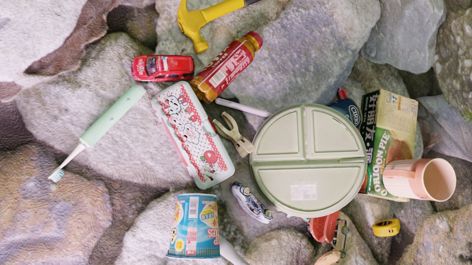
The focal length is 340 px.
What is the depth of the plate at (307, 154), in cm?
66.4
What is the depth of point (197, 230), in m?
0.56
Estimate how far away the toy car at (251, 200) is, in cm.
66.2
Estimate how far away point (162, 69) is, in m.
0.62
